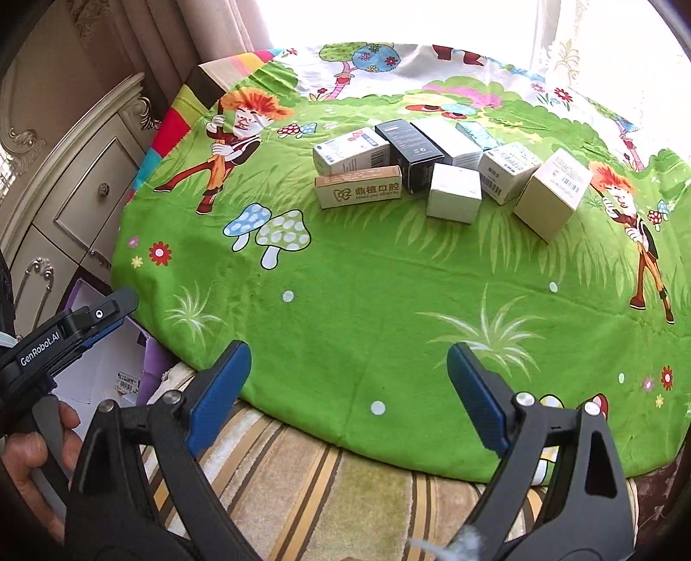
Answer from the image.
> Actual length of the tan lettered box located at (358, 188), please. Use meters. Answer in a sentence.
From one end to the other, the tan lettered box located at (358, 188) is roughly 0.079 meters.
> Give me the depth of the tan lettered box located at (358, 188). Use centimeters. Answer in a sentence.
The tan lettered box located at (358, 188) lies at roughly 23.3 centimeters from the camera.
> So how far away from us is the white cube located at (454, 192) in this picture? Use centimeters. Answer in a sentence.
The z-distance from the camera to the white cube located at (454, 192) is 20.1 centimeters.
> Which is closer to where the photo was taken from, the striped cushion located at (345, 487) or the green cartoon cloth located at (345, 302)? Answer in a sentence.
Comparing the striped cushion located at (345, 487) with the green cartoon cloth located at (345, 302), the nearer to the camera is the striped cushion.
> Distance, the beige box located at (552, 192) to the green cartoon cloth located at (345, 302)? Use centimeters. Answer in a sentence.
The vector from the beige box located at (552, 192) to the green cartoon cloth located at (345, 302) has a length of 19.7 centimeters.
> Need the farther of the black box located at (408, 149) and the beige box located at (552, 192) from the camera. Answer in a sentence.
Between the beige box located at (552, 192) and the black box located at (408, 149), the one that lies farther from the camera is the black box.
